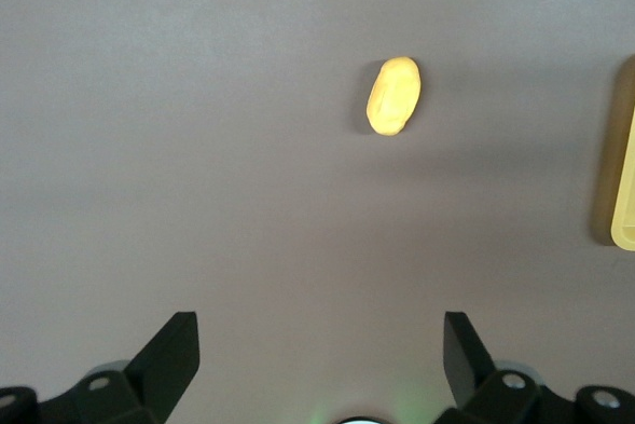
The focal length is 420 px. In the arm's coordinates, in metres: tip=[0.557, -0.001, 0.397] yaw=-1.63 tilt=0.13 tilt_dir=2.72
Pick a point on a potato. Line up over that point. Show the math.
Potato: pixel (396, 87)
Spot straight below the gripper: (354, 165)
Offset right in the picture ≈ 0.051 m
Offset up in the picture ≈ 0.098 m
Picture right, in the arm's axes = (cos(yaw), sin(yaw)) = (cos(-1.63), sin(-1.63)) = (-0.059, -0.998)
Picture up, in the arm's axes = (-sin(yaw), cos(yaw)) = (0.998, -0.059)
Move = offset right × picture right + offset up × picture up = 0.051 × (-0.059, -0.998) + 0.098 × (0.998, -0.059) = (0.095, -0.057) m
Target = tip + move = (0.557, -0.001) + (0.095, -0.057) = (0.652, -0.058) m
Length of the move = √(0.095² + (-0.057)²) = 0.111 m
Lined up before the move (within 0.02 m)? 0.111 ≥ 0.02, so no
